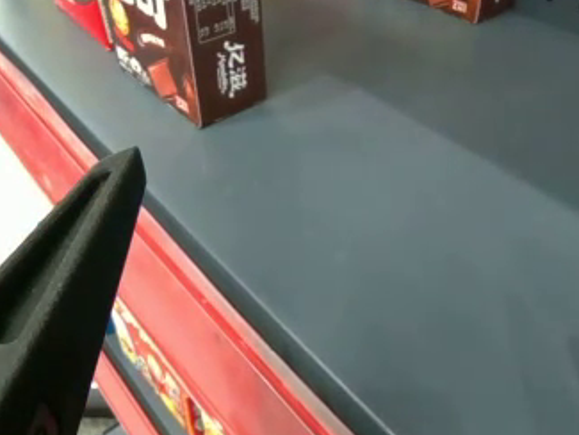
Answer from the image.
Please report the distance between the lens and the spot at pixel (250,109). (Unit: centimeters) 34.5 cm
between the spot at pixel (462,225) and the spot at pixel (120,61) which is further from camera the spot at pixel (120,61)
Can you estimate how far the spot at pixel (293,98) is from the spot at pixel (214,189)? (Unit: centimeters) 9.1 cm
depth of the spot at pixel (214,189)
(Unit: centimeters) 29.0 cm
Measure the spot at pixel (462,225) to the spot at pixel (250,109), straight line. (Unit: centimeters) 14.6 cm
